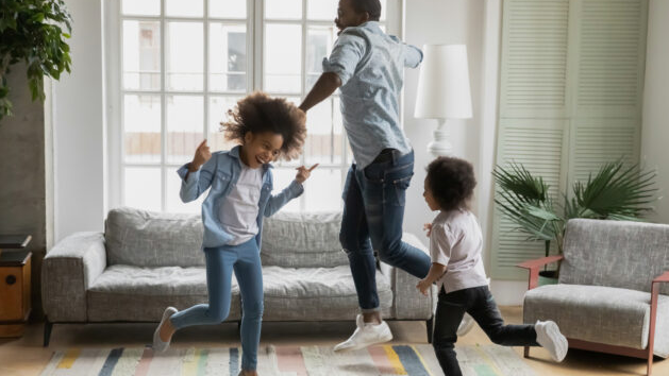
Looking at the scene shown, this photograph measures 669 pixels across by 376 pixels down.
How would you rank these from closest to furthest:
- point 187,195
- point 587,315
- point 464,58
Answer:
point 187,195 → point 587,315 → point 464,58

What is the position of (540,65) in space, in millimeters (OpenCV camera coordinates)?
(1270, -756, 5501)

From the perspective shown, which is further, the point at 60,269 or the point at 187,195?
the point at 60,269

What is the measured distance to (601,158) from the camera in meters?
5.56

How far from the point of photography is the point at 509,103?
5.52m

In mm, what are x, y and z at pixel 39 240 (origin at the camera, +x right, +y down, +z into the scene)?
(-1677, 300, 5078)

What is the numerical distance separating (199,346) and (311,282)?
674mm

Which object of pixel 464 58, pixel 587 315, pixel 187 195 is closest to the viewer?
pixel 187 195

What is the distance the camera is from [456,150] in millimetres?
5615

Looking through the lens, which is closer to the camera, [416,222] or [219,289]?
[219,289]

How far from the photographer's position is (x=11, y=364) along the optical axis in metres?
4.37

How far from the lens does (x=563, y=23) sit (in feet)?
17.9

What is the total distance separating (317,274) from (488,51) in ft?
5.82

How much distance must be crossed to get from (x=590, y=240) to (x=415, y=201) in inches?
47.1

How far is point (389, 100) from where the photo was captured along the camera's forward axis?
10.8 feet

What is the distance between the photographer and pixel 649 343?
4.27m

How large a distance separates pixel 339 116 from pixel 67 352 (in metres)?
2.18

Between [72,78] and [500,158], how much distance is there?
8.65 feet

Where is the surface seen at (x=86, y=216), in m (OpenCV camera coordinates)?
(-1.50, 0.17, 5.38)

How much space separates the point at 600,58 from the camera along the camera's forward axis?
547 cm

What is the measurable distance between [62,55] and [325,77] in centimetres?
223

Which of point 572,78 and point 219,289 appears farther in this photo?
point 572,78

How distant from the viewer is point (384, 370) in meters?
4.29
